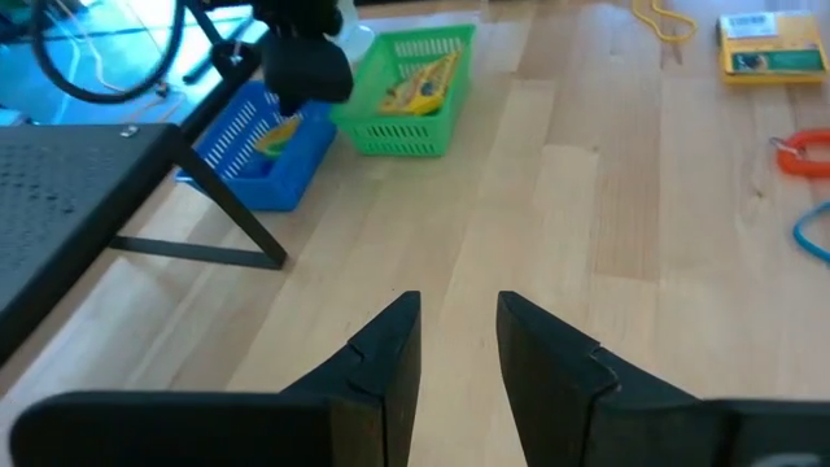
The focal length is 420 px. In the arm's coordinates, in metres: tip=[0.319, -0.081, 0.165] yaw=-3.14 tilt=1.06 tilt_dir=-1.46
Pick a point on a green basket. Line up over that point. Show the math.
Green basket: at (384, 135)
Spot straight below the gripper: (497, 462)
Offset right in the picture ≈ -0.071 m
Offset up in the picture ≈ 0.271 m
Picture right, in the arm's axes = (cos(yaw), sin(yaw)) = (cos(-3.14), sin(-3.14)) = (-1.000, -0.002)
Picture up, in the arm's axes = (-sin(yaw), cos(yaw)) = (0.002, -1.000)
Move = offset right * picture right + offset up * picture up = -0.071 * (-1.000, -0.002) + 0.271 * (0.002, -1.000) = (0.072, -0.271) m
Goal = tip + move = (0.319, -0.081) + (0.072, -0.271) = (0.391, -0.352) m
Distance to move = sqrt(0.072^2 + (-0.271)^2) = 0.280 m
Lined up before the move (within 0.02 m)? 0.280 >= 0.02, so no
